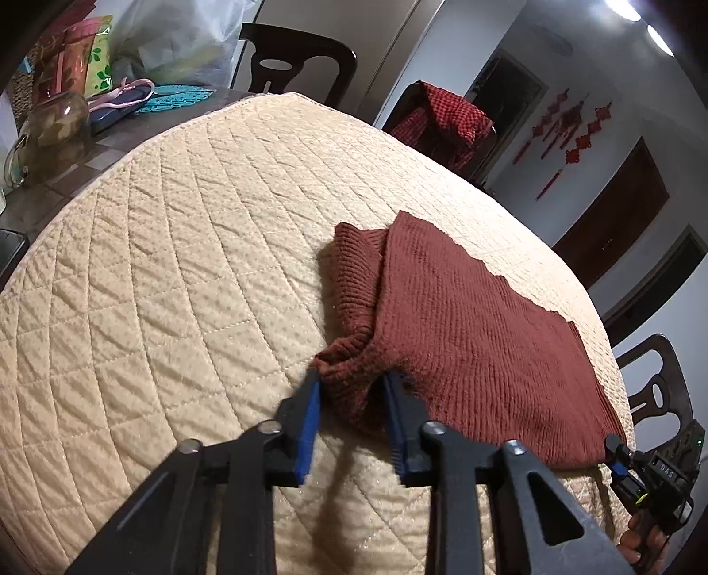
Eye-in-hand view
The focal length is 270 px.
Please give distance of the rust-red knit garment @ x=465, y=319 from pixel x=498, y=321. 4.5 cm
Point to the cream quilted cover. x=176, y=247
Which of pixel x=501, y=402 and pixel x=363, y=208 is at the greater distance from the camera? pixel x=363, y=208
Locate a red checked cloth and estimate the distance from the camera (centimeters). x=447, y=119, 73.6 cm
